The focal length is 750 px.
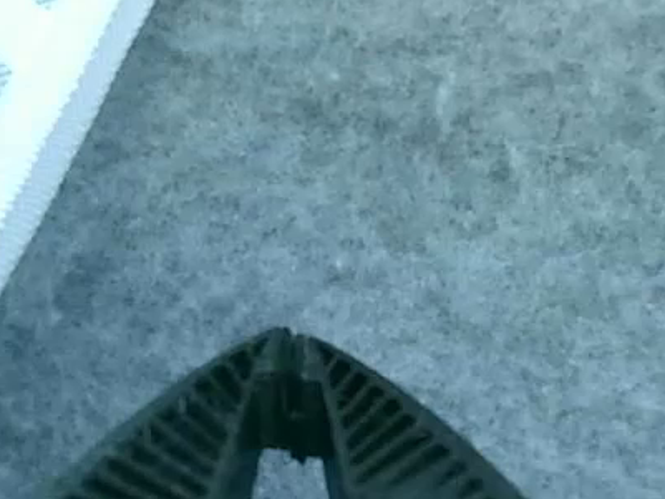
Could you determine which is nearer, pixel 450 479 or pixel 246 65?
pixel 450 479

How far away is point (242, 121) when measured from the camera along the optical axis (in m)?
0.168

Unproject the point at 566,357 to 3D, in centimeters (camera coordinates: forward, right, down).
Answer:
(15.2, 4.7, 2.2)

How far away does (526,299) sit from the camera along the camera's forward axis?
0.508ft

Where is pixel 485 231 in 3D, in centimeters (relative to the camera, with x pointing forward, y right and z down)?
(15.9, 3.3, -0.4)

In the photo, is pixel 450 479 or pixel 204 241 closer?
pixel 450 479

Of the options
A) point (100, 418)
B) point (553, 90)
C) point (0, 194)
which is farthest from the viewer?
point (553, 90)

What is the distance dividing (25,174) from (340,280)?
6.4 centimetres

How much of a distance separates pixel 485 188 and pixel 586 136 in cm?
2.7

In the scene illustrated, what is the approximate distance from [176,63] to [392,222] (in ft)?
0.208

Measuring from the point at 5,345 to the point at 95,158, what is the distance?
0.044 metres

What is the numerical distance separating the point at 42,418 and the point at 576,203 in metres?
0.118

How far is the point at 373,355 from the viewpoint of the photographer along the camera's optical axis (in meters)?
0.152

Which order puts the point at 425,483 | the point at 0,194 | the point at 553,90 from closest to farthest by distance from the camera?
the point at 425,483, the point at 0,194, the point at 553,90

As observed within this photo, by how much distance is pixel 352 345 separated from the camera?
0.152 m

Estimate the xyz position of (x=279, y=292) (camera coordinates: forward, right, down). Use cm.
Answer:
(15.6, -1.1, 0.9)

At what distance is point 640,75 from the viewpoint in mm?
170

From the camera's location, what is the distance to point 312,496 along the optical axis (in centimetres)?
14.3

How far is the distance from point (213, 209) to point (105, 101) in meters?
0.037

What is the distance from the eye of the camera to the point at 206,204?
0.532 ft

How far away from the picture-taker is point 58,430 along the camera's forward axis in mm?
149

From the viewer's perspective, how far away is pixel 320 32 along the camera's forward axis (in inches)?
6.90

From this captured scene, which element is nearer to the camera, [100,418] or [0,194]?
[0,194]
